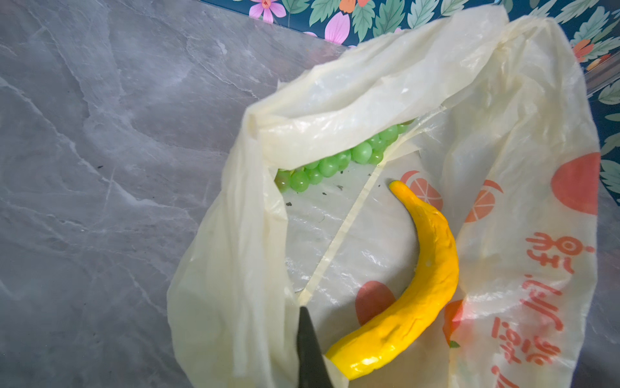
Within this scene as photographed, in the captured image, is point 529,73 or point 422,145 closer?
point 529,73

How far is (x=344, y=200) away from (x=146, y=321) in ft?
0.597

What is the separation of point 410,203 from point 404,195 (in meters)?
0.010

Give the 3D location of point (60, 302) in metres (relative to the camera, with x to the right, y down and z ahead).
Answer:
(-0.146, 0.061, 0.132)

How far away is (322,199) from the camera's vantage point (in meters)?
0.215

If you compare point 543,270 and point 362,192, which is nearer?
point 543,270

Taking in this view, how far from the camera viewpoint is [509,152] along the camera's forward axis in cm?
18.9

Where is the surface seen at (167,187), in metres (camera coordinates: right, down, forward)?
(-0.109, -0.007, 0.180)

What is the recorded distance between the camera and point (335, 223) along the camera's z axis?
0.209 m

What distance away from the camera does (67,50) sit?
205mm

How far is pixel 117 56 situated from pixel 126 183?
140 mm

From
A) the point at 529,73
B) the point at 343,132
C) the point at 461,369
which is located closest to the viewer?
the point at 343,132

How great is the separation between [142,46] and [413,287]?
349 mm

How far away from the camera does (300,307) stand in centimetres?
7.9

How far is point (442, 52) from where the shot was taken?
137mm

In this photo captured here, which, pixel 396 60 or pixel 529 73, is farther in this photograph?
pixel 529 73

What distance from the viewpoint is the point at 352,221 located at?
215 millimetres

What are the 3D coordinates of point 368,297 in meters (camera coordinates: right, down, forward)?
(0.061, 0.082, 0.188)

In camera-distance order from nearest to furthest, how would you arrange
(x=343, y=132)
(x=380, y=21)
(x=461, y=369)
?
1. (x=343, y=132)
2. (x=461, y=369)
3. (x=380, y=21)

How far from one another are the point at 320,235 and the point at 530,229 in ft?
0.538

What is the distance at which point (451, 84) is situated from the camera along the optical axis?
0.509 ft

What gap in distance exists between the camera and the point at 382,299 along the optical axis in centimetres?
19.0

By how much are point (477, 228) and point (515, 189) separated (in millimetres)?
41
